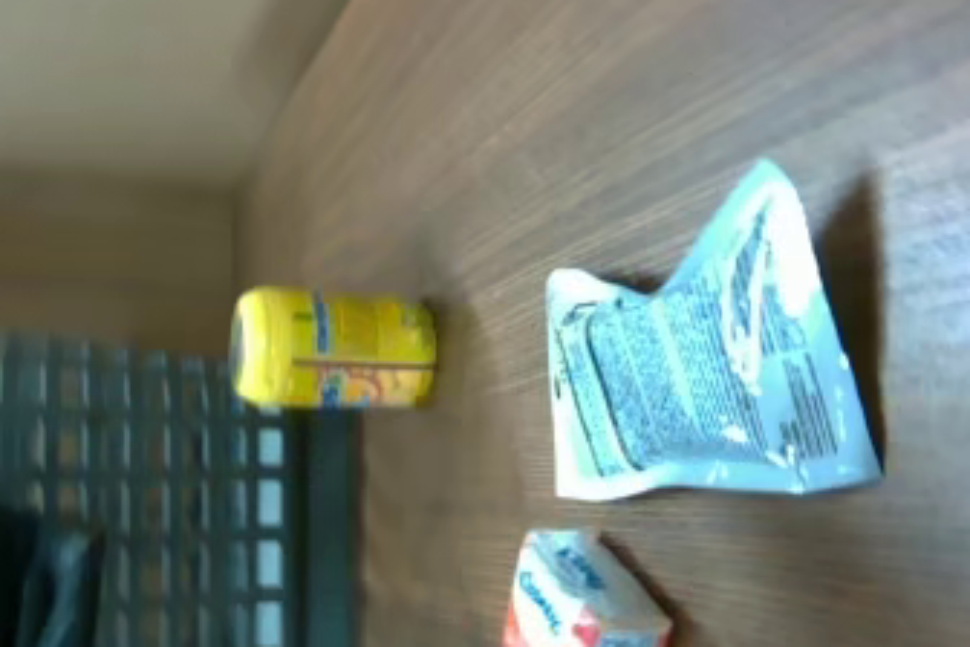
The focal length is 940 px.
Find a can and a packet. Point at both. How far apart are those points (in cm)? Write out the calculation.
Can: pixel (330, 350), depth ~ 43.3 cm
Packet: pixel (584, 622), depth ~ 27.1 cm
Difference in the image plane ~ 11.8 cm
Depth difference = 43.3 - 27.1 = 16.2 cm
Distance = sqrt(difference in the image plane**2 + depth difference**2) = sqrt(11.8**2 + 16.2**2) = 20.0 cm
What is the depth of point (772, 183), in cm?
22.2
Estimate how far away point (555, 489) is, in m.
0.35
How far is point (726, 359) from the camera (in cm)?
23.1
